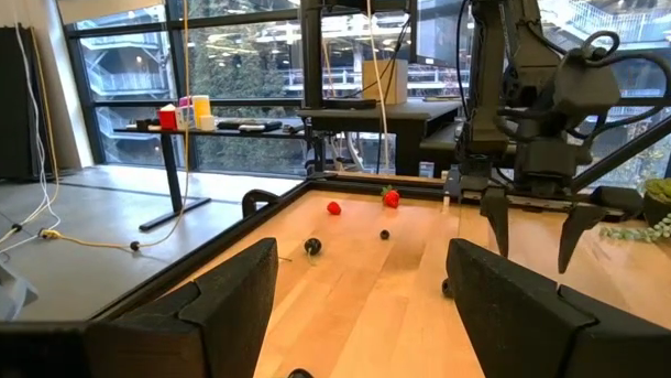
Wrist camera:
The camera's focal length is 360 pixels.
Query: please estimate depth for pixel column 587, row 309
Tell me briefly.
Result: Approximately 0.2 feet.
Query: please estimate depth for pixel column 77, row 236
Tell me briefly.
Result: Approximately 7.4 feet.
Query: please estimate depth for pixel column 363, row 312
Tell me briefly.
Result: Approximately 1.3 feet.
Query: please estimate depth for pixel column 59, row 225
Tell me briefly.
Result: Approximately 7.9 feet.
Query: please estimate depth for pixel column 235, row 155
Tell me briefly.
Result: Approximately 11.4 feet.
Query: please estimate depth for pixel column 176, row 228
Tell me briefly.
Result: Approximately 7.9 feet.
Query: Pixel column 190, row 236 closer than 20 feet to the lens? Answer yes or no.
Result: yes
